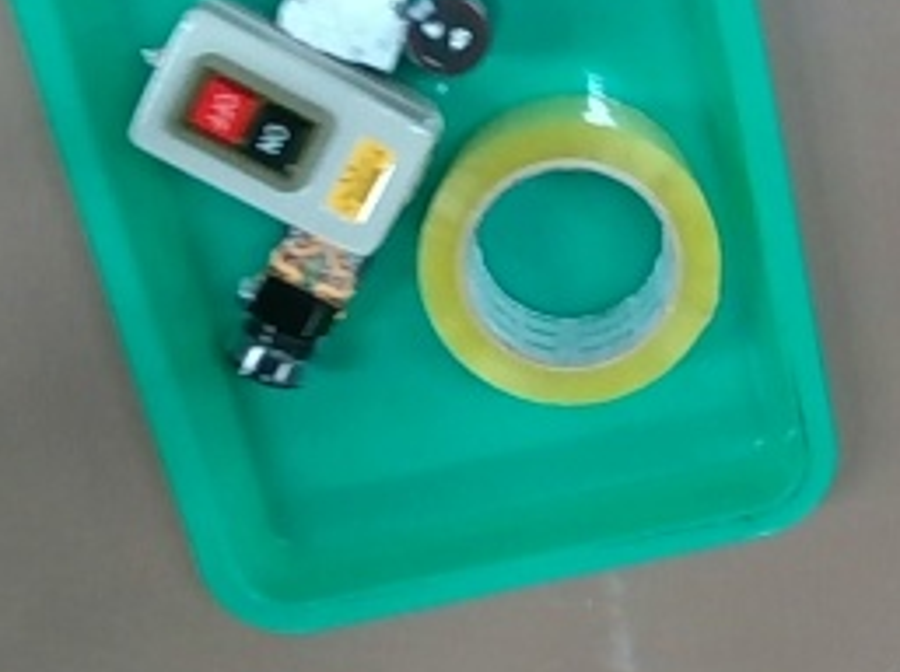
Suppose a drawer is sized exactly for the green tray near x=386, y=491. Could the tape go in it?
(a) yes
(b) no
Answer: a
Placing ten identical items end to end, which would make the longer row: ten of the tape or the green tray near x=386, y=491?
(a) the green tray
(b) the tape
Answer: a
